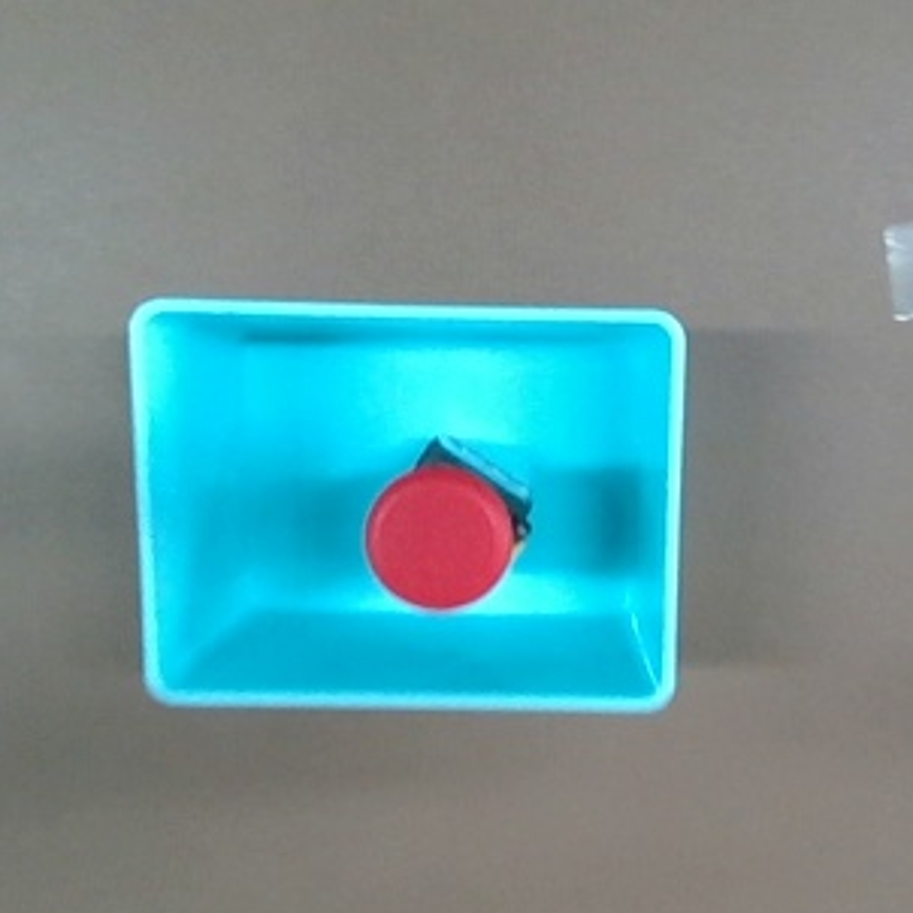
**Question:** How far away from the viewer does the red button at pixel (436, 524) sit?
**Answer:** Approx. 302 millimeters.

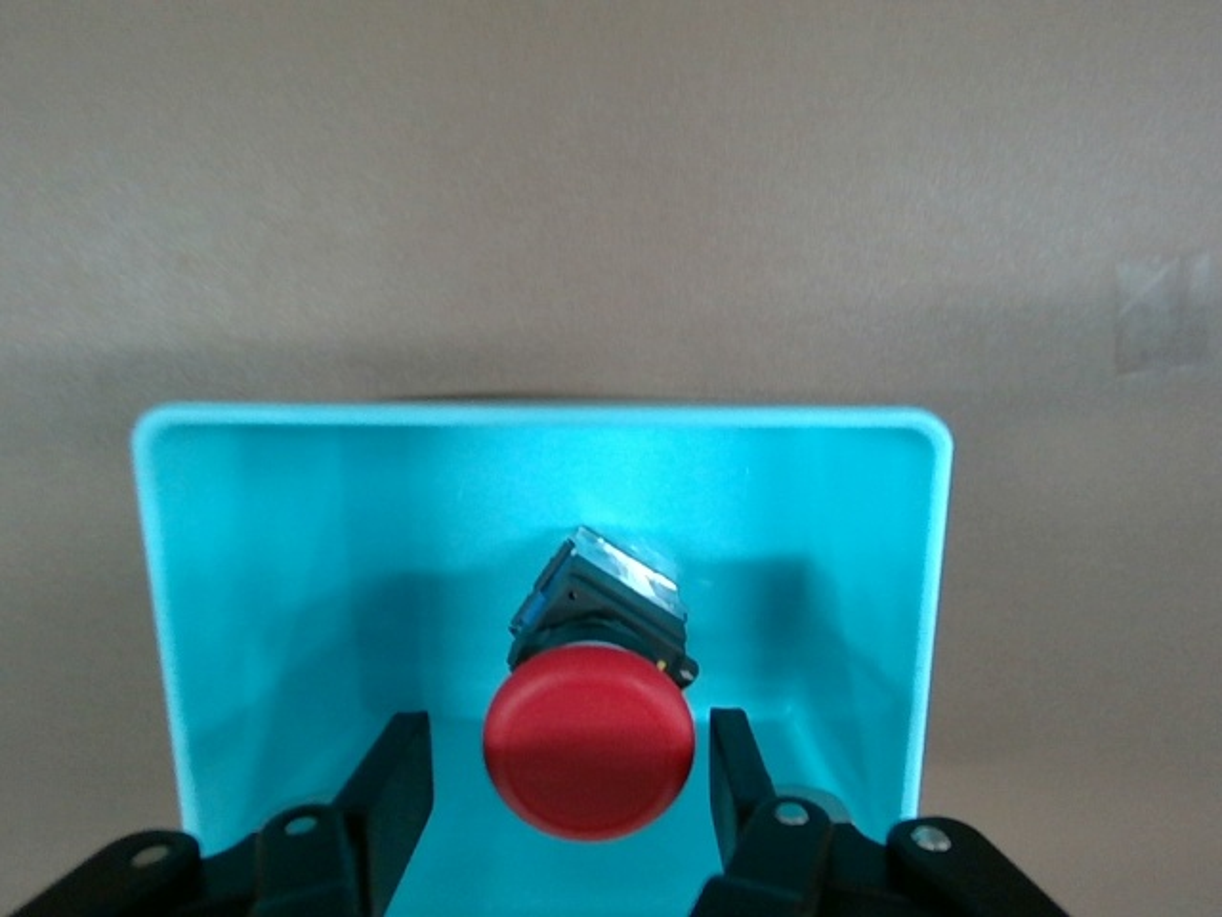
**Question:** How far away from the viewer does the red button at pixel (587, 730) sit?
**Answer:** Approx. 128 millimeters.

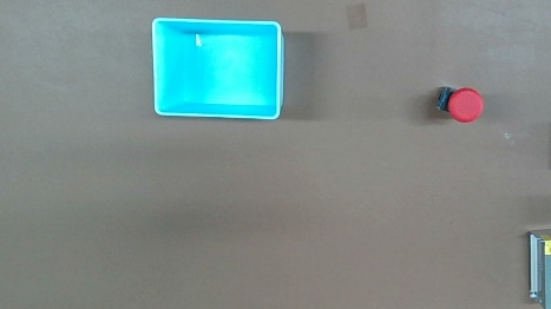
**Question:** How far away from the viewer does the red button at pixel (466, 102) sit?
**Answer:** Approx. 508 millimeters.

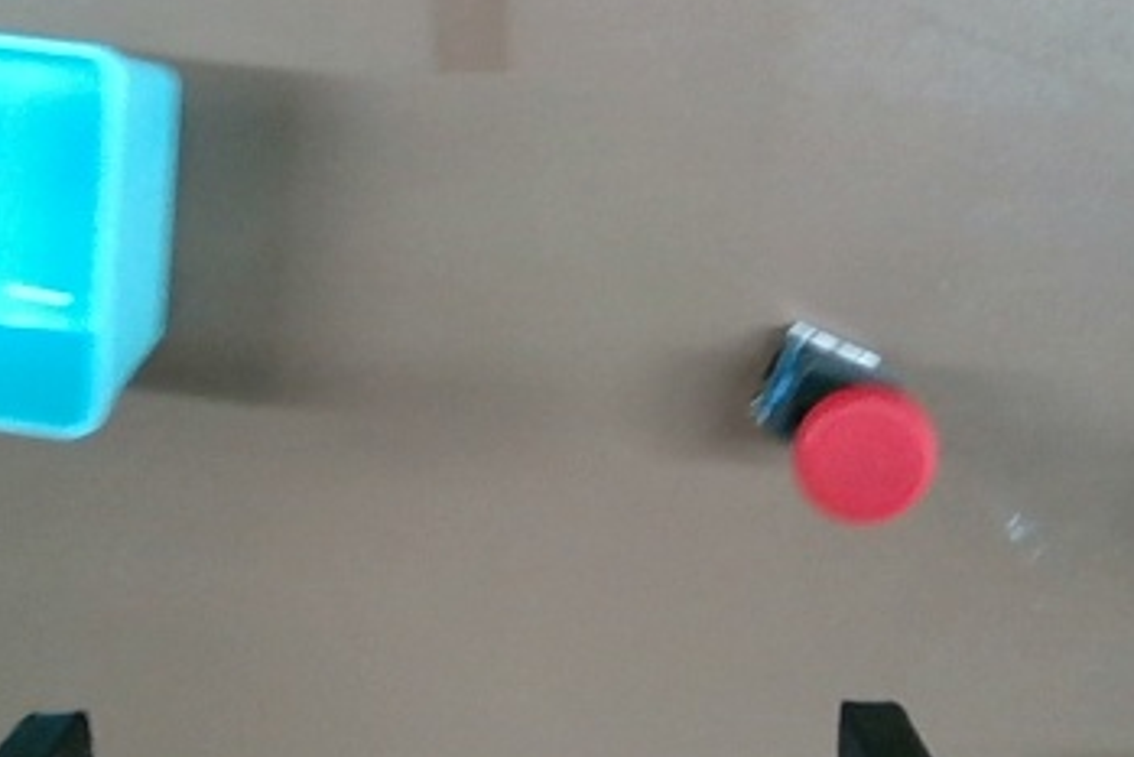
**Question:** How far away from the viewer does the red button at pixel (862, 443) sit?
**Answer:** Approx. 339 millimeters.

